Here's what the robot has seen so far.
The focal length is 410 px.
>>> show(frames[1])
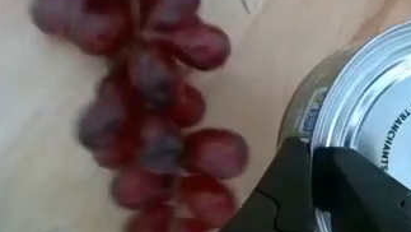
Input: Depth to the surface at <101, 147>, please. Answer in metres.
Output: 0.158
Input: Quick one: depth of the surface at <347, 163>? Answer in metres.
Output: 0.087
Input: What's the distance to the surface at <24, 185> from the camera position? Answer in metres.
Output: 0.176
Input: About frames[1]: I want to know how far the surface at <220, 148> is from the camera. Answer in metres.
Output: 0.155
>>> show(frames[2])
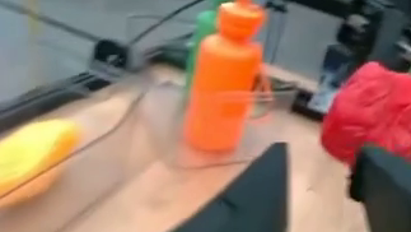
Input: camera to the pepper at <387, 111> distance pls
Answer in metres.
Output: 0.255
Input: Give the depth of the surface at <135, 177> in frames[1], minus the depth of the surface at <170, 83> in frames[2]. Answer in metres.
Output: -0.526
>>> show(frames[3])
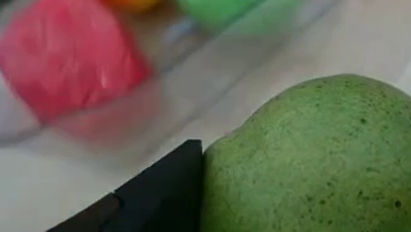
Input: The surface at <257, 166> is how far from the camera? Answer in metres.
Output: 0.092
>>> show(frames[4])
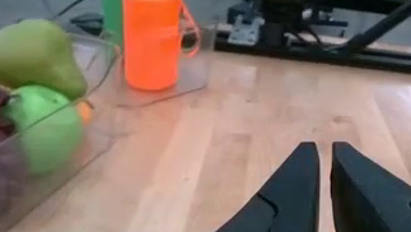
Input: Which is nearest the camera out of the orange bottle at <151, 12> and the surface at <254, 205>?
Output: surface at <254, 205>
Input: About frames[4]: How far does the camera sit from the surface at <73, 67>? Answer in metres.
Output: 0.457
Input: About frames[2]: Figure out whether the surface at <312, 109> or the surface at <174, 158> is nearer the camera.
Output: surface at <174, 158>
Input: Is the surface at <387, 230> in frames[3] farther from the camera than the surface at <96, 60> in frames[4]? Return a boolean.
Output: False
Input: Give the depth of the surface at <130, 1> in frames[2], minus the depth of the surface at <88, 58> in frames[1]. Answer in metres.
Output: 3.624
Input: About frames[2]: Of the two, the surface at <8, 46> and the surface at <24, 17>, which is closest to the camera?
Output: surface at <8, 46>
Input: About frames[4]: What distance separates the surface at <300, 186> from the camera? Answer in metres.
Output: 0.077
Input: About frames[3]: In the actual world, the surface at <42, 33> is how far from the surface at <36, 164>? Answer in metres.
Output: 0.088
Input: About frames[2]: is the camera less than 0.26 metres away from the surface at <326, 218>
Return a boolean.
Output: False
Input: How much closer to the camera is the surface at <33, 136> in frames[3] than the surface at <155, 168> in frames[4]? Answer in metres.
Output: 0.173
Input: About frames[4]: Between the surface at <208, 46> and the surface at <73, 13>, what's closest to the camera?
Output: surface at <208, 46>
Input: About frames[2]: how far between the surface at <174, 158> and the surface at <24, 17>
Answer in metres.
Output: 2.871
